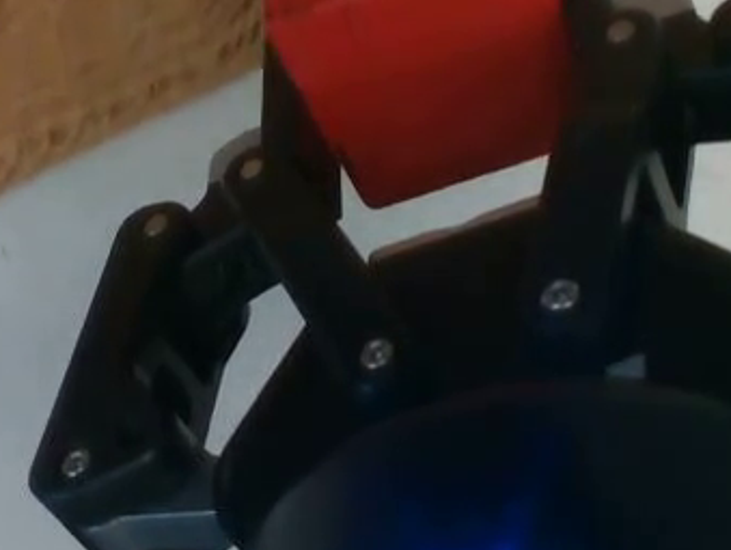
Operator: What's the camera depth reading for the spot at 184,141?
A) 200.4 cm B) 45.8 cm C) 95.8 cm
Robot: B)
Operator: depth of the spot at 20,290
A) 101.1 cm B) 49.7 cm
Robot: B)
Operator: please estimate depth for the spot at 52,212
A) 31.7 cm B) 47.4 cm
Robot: B)
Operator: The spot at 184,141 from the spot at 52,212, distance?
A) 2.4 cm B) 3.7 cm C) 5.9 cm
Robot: C)
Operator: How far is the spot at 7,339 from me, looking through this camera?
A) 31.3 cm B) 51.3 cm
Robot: B)
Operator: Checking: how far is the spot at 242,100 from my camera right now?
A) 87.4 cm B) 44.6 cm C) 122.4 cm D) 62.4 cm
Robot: B)
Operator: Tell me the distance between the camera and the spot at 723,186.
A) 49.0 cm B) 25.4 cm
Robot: A)
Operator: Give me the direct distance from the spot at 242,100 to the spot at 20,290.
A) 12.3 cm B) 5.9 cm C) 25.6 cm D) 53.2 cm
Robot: A)
